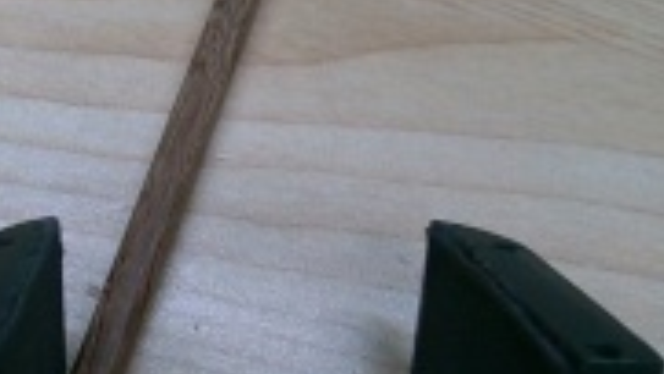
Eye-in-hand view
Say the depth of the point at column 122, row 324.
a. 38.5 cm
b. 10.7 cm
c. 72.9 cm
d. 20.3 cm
b
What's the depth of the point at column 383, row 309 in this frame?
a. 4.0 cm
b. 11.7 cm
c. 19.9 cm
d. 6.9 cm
b
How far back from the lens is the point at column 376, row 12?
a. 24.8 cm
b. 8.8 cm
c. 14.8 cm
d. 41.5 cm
c
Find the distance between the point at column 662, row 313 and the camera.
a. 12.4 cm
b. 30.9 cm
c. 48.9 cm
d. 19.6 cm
a
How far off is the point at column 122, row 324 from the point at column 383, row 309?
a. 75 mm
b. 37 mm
b
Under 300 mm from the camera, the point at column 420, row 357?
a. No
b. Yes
b
